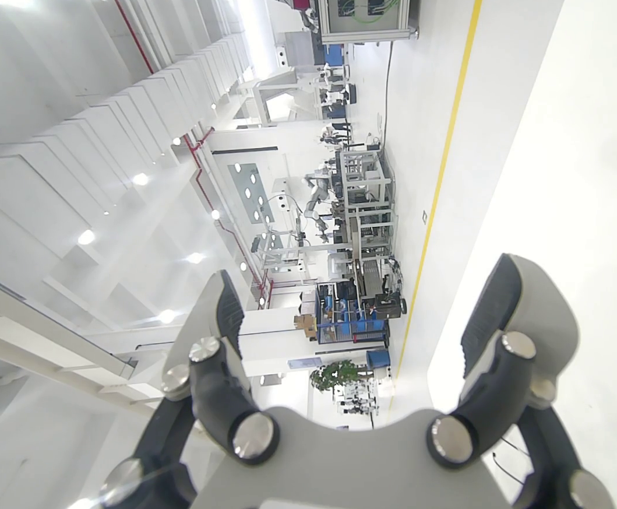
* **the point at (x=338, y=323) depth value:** 5.41 m
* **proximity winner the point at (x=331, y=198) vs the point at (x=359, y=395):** The point at (x=331, y=198)
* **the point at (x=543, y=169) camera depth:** 0.24 m
